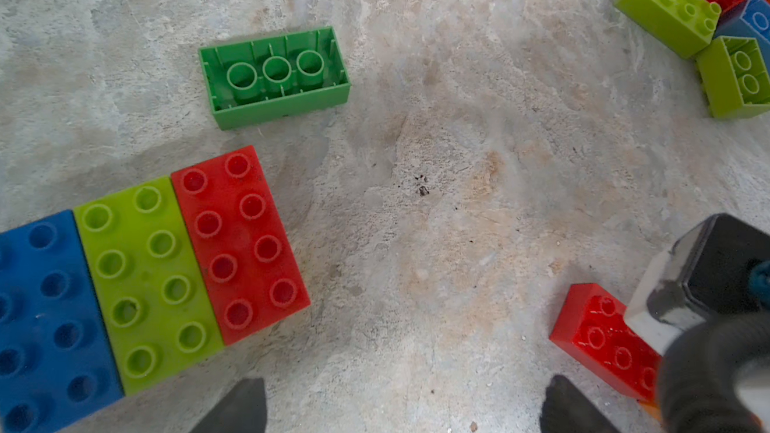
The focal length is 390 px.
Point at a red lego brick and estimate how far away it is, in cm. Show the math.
Pixel: (235, 227)
Edges: (209, 160), (268, 326)
Apparent span = sqrt((268 - 209)**2 + (326 - 160)**2) = 176 px
Real span ~ 6.1 cm
Distance = focal length * real span / apparent span = 390 * 6.1 / 176 = 13.5 cm
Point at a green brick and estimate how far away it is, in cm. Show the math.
Pixel: (158, 314)
Edges: (117, 192), (175, 372)
Apparent span = sqrt((175 - 117)**2 + (372 - 192)**2) = 189 px
Real span ~ 6.1 cm
Distance = focal length * real span / apparent span = 390 * 6.1 / 189 = 12.6 cm
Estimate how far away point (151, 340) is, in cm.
12.9
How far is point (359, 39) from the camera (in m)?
0.22
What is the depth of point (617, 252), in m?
0.22
